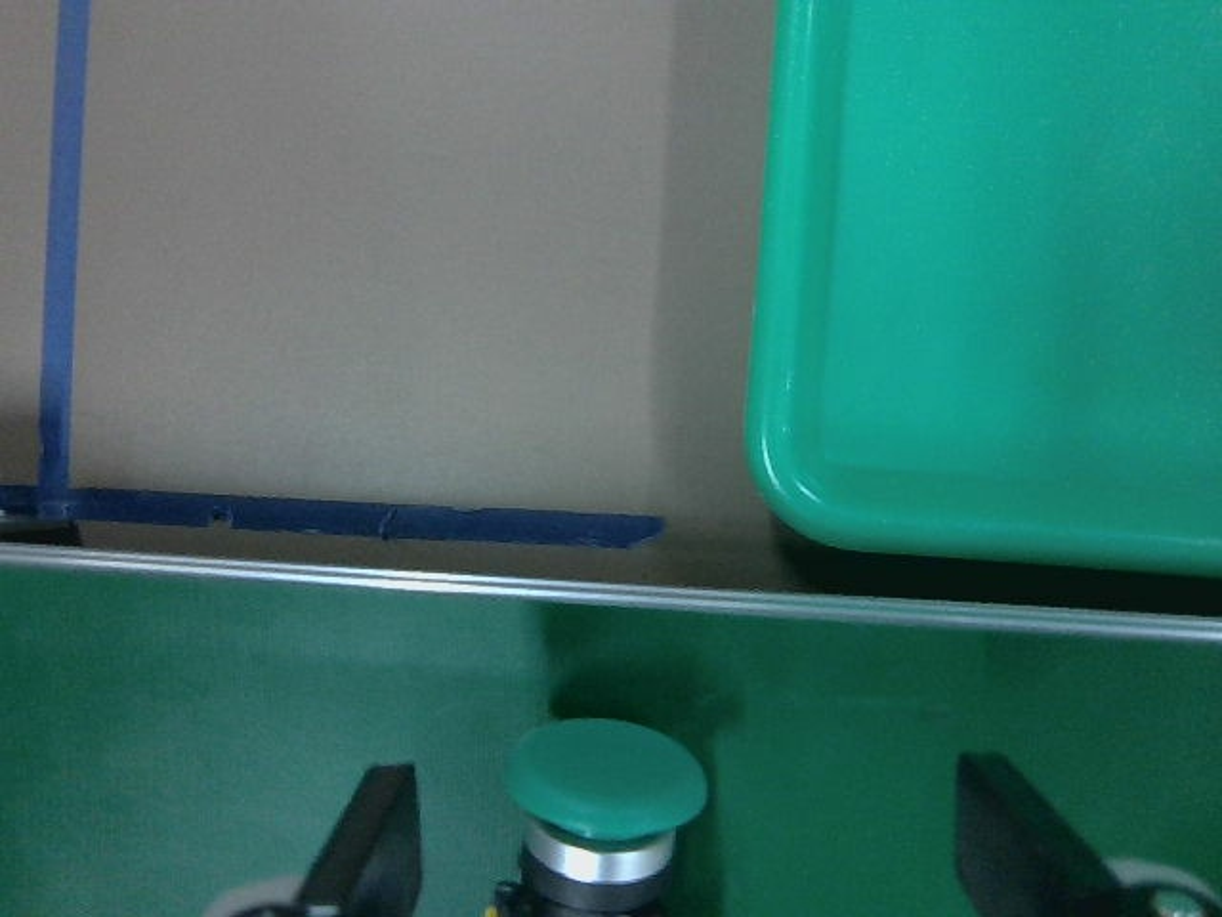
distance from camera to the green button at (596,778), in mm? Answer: Somewhere near 184 mm.
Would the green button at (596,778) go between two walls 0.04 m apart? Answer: yes
